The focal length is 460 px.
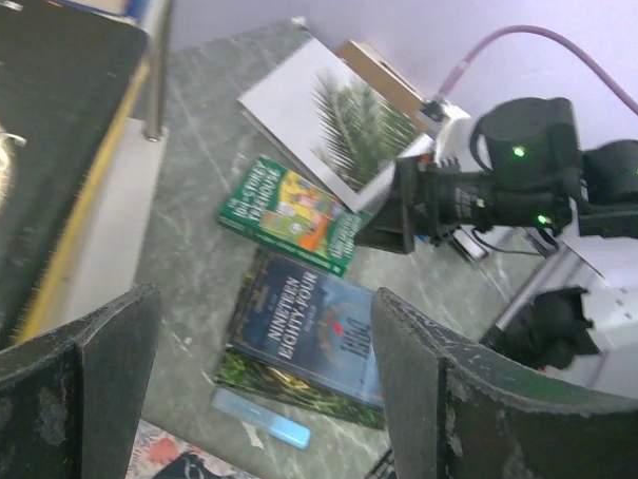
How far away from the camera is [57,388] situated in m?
0.077

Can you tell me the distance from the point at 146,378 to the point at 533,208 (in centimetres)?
39.2

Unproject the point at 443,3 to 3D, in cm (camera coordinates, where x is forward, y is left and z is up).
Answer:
(80.1, -21.4, 40.8)

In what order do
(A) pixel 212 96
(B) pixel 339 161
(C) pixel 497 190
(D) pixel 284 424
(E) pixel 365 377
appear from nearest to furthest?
(C) pixel 497 190 < (D) pixel 284 424 < (E) pixel 365 377 < (B) pixel 339 161 < (A) pixel 212 96

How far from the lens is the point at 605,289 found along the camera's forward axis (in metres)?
0.571

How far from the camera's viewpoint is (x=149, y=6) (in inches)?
11.91

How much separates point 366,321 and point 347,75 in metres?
0.406

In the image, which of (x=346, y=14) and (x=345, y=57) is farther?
(x=346, y=14)

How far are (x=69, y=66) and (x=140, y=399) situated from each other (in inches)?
6.71

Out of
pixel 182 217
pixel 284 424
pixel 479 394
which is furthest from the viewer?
pixel 182 217

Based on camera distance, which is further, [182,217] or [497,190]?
[182,217]

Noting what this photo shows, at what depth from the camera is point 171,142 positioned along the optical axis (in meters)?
0.690

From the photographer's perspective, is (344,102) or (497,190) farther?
(344,102)

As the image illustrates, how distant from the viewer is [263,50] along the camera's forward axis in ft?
2.904

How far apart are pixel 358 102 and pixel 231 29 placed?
327 mm

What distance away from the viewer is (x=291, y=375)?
54.4cm

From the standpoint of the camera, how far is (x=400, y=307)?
121mm

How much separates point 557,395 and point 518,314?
2.277 feet

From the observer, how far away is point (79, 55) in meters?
0.217

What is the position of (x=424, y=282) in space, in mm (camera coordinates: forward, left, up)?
(716, -161, -66)

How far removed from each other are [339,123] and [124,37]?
1.703ft

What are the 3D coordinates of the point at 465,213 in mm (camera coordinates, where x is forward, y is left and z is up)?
(469, -146, 26)

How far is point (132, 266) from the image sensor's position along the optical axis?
500 mm
